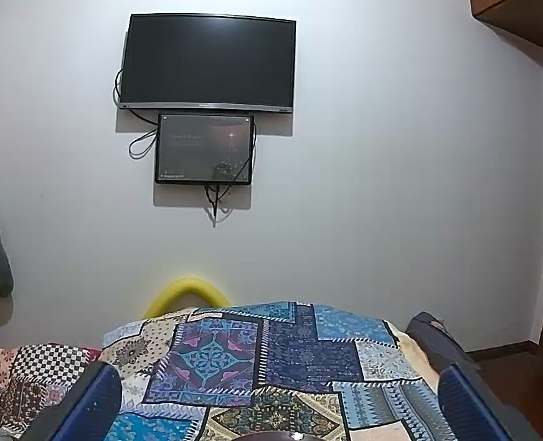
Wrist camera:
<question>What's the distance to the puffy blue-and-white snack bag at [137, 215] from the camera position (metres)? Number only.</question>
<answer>No puffy blue-and-white snack bag in view</answer>
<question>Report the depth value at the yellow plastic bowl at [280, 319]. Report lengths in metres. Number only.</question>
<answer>Not in view</answer>
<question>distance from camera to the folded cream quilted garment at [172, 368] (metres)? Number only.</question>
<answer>Not in this picture</answer>
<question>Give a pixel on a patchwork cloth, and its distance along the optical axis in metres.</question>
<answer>[218, 352], 0.76 m</answer>
